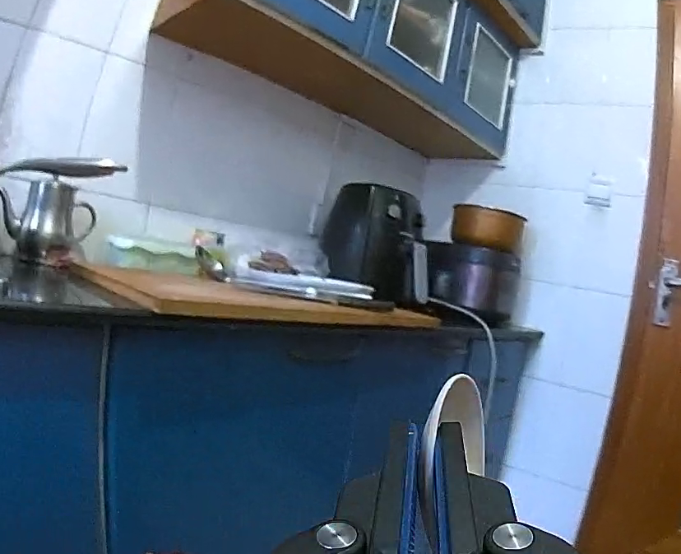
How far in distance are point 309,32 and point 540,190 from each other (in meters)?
0.915

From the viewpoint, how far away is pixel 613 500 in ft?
3.765

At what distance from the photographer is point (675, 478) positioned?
3.462 feet

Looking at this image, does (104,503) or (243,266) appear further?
(243,266)

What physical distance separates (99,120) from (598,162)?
1.354 metres

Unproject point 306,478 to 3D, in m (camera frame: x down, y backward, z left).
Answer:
(0.343, -0.826, 0.067)

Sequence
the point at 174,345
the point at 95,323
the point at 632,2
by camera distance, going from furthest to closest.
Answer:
the point at 632,2
the point at 174,345
the point at 95,323

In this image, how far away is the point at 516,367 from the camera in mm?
1420

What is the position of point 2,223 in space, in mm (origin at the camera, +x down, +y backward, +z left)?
(-108, -818, 657)

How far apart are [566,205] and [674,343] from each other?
0.544 metres

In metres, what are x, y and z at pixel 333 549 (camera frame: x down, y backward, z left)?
(0.045, -0.077, 0.003)

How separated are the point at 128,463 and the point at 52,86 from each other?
0.753 m

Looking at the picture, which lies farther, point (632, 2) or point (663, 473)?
point (632, 2)

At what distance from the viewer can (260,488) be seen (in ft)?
2.462

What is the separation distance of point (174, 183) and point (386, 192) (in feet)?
1.641

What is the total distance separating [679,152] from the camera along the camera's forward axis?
1127 mm

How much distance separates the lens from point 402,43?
114.0 cm

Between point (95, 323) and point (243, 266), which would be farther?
point (243, 266)

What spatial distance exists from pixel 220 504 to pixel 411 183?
130.8 centimetres

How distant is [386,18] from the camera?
3.547 feet

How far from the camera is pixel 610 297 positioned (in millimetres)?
1312

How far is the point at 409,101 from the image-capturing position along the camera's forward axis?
1236 mm

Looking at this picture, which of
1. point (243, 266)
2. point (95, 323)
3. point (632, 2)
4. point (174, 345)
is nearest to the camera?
point (95, 323)
